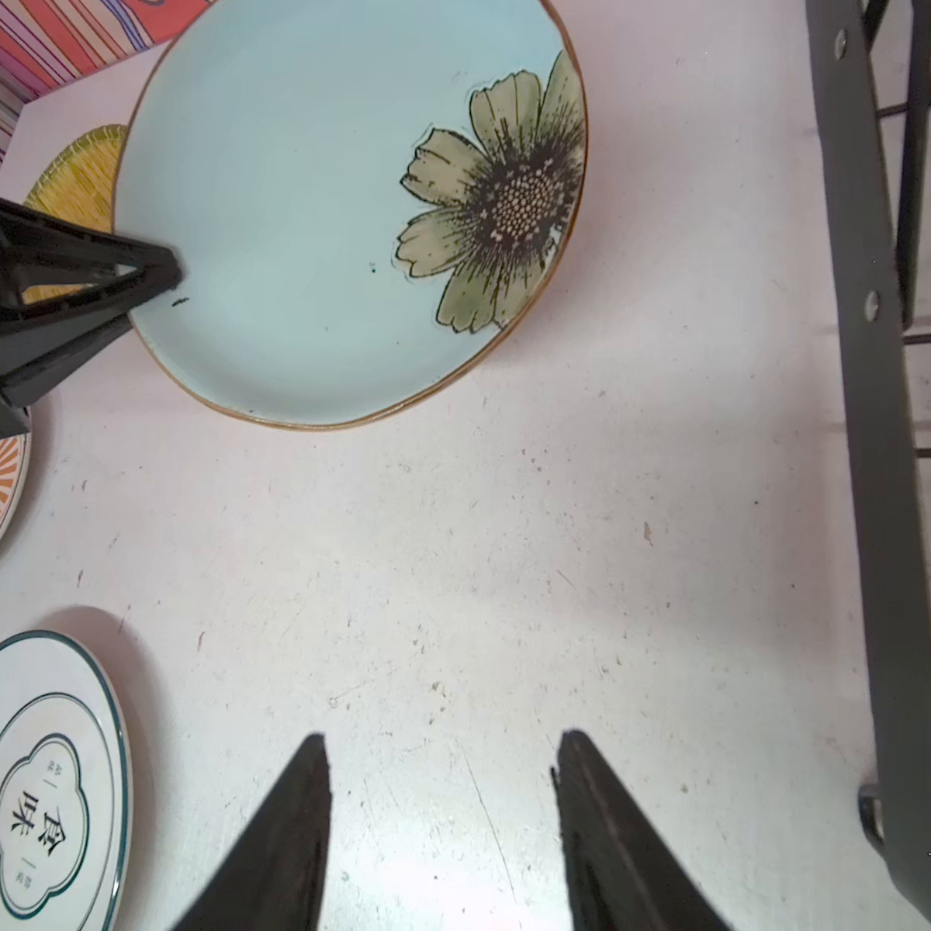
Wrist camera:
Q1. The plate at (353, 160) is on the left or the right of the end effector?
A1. left

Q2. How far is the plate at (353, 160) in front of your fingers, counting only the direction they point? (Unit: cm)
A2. 18.3 cm

